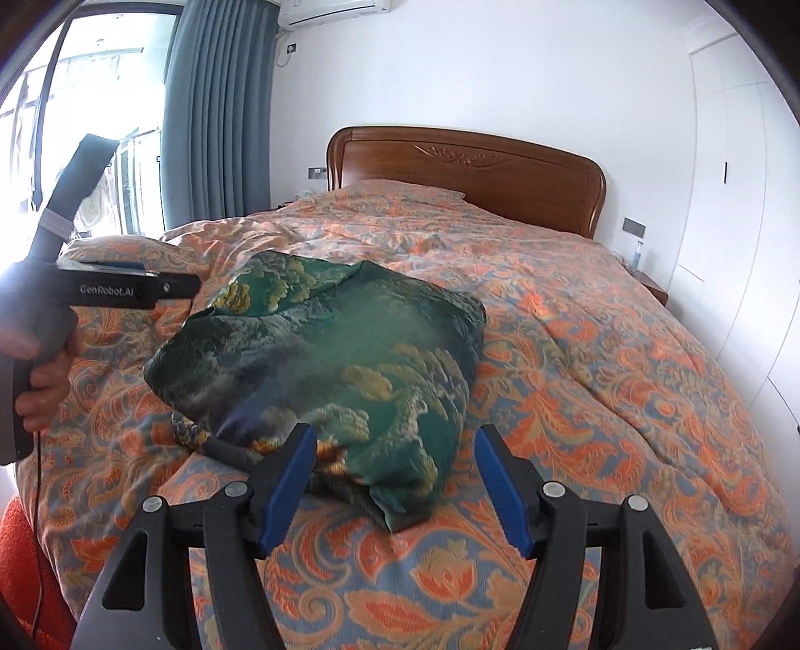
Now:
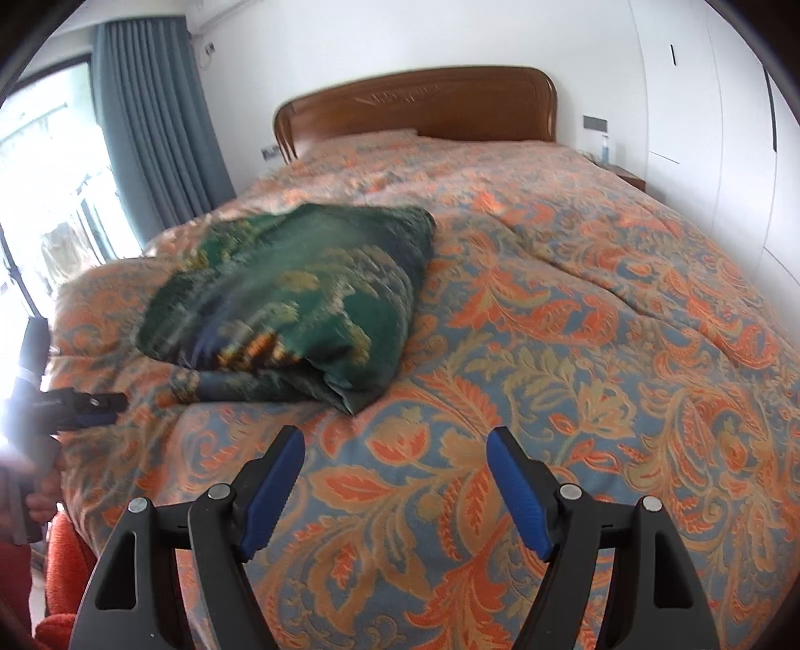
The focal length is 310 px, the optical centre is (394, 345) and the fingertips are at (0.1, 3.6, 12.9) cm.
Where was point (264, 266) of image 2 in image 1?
[325, 343]
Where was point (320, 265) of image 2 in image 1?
[394, 366]
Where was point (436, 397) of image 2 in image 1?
[481, 531]
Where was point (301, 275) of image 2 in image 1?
[373, 376]
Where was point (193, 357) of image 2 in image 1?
[220, 429]
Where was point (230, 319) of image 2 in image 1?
[280, 406]
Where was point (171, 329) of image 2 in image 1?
[196, 384]
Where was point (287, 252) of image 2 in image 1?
[354, 333]
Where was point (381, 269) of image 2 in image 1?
[449, 381]
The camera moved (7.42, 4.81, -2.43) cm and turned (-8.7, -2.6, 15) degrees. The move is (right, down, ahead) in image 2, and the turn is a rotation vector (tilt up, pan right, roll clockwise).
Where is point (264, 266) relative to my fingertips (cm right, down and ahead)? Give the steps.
In image 1: (325, 343)
Lens distortion: too large to triangulate
Depth ≈ 25.7 cm
Right of the camera ≈ -11.8 cm
Down from the camera ≈ -7.2 cm
Offset = (right, down, depth) − fingertips = (-11.8, -7.2, 25.7) − (0.1, 3.6, 12.9) = (-11.9, -10.8, 12.8) cm
Is that point where the fingertips would close? no
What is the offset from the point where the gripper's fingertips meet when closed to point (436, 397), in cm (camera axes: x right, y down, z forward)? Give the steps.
In image 1: (481, 531)
Lens distortion: too large to triangulate
Depth ≈ 23.6 cm
Right of the camera = (x − centre x) × depth / focal length = (436 − 394) × 23.6 / 310 = 3.2 cm
Down from the camera = (y − centre y) × depth / focal length = (397 − 345) × 23.6 / 310 = 4.0 cm
Offset = (right, down, depth) − fingertips = (3.2, 4.0, 23.6) − (0.1, 3.6, 12.9) = (3.1, 0.4, 10.7) cm
Is that point where the fingertips would close? no
